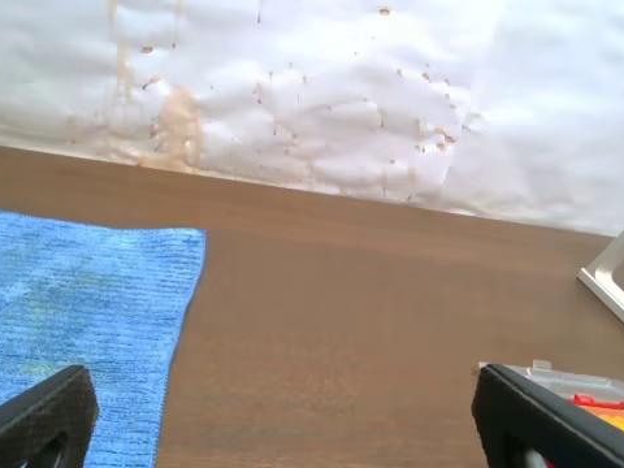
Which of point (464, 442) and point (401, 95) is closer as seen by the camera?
point (464, 442)

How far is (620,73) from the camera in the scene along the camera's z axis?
597mm

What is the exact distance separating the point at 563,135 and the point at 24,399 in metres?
0.71

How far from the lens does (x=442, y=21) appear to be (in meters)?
0.54

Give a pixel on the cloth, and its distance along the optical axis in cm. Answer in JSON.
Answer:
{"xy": [11, 324], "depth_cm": 29.7}

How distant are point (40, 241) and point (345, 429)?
1.084ft

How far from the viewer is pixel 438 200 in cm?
65.8

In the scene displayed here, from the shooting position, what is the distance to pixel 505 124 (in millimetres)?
612

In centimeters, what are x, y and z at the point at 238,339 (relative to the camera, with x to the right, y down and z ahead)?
(-6.0, 8.6, 33.8)

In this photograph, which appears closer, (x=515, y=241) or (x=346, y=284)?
(x=346, y=284)

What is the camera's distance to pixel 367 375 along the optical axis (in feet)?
1.11

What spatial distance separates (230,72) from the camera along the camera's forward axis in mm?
548

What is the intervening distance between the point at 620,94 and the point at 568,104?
2.69 inches

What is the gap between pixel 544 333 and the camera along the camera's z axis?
0.43 metres

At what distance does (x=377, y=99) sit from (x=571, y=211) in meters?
0.36

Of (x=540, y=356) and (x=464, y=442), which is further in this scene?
(x=540, y=356)

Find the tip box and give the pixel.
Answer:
[605,408]

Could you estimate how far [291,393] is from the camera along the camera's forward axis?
305 mm

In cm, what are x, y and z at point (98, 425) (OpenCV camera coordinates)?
(-13.1, 11.8, 24.6)
